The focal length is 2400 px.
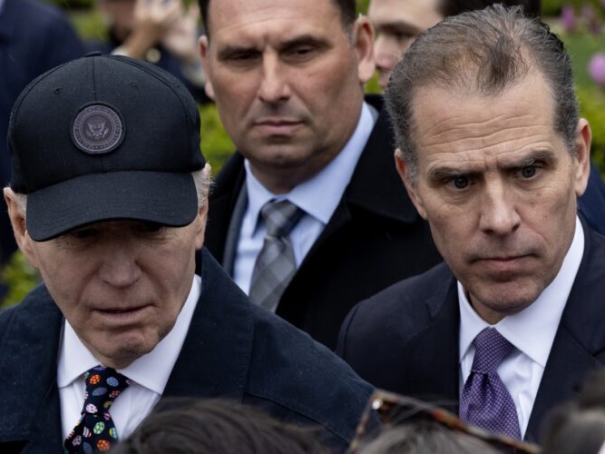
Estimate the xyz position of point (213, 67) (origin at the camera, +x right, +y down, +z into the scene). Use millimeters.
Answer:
(-289, -517, 7803)

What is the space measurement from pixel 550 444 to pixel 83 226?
1826 mm

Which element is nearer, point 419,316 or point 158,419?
point 158,419

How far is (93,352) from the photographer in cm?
529

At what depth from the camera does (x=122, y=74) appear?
5183 millimetres

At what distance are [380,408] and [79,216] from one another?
1410mm

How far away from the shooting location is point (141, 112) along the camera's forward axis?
200 inches

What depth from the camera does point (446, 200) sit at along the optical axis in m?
5.61

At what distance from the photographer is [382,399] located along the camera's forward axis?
3.61 m

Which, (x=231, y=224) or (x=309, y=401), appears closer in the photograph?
(x=309, y=401)

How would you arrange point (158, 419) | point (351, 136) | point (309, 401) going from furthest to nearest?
point (351, 136) → point (309, 401) → point (158, 419)

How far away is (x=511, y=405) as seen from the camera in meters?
5.40

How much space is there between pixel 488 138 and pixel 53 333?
1.08 m

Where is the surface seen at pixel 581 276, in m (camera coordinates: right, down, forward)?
(0.65, 0.12, 5.62)

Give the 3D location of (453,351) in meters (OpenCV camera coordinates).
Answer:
(0.36, 0.30, 5.80)

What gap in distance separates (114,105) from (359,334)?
1361 millimetres

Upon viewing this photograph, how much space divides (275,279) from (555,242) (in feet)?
6.52

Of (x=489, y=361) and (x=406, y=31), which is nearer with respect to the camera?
(x=489, y=361)

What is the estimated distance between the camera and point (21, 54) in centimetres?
1262

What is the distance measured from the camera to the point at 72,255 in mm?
5080

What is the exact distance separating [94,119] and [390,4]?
9.55 ft

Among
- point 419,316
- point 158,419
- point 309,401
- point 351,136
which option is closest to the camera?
point 158,419

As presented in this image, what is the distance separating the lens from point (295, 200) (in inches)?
296
